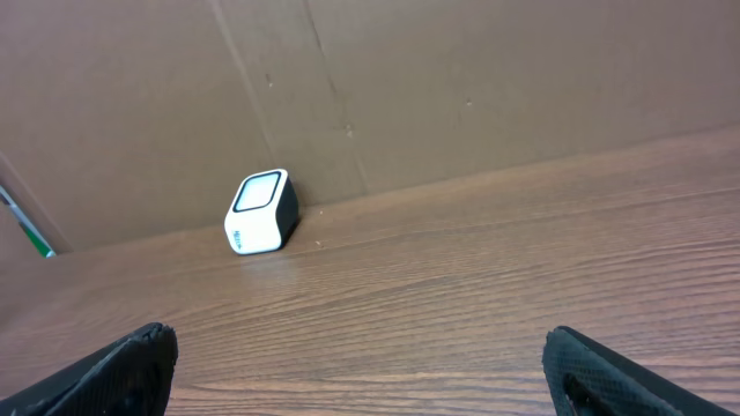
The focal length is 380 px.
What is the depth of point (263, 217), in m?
0.555
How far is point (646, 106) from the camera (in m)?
0.523
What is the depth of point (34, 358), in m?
0.493
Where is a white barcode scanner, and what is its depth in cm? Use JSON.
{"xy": [260, 221], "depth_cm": 55.5}
